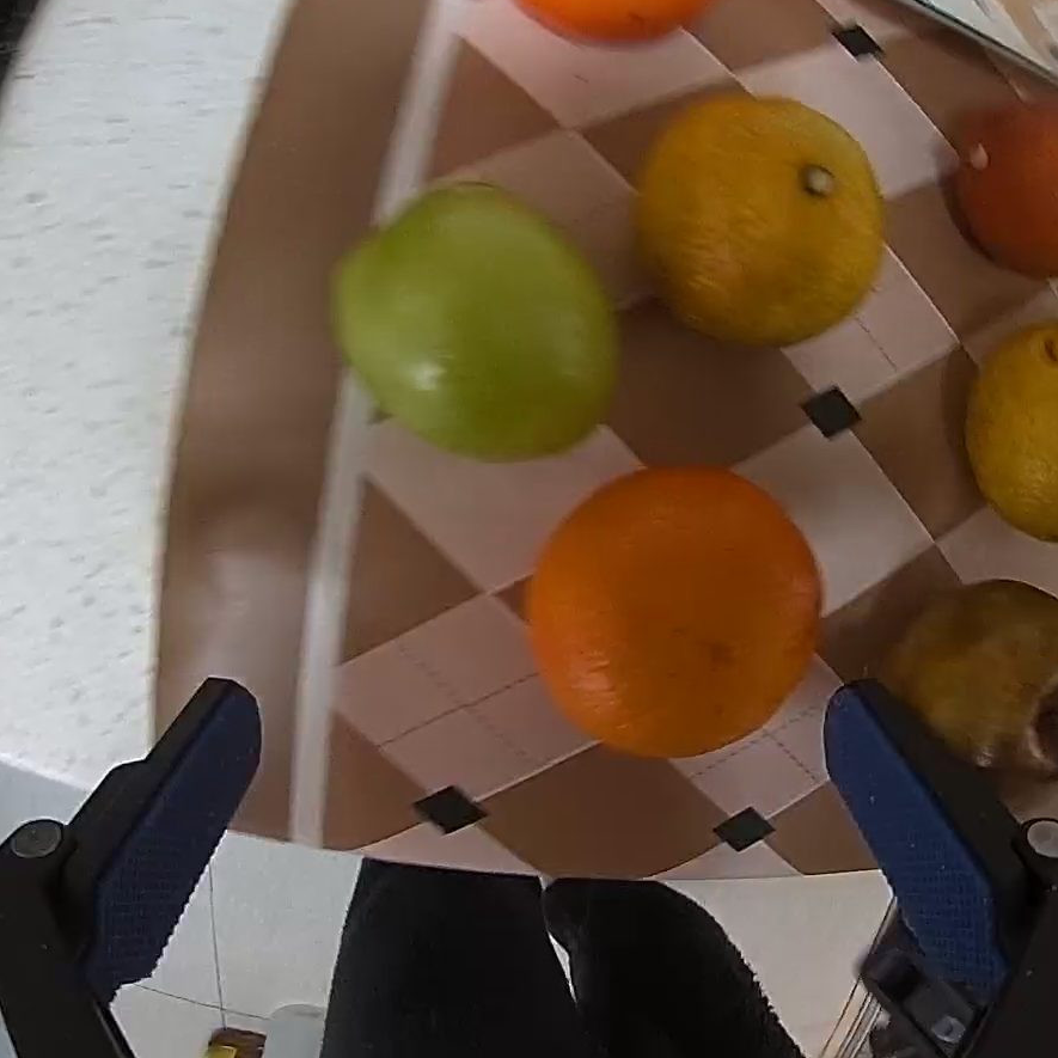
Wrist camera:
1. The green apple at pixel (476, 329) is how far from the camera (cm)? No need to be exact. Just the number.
14
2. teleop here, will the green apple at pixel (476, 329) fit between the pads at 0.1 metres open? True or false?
True
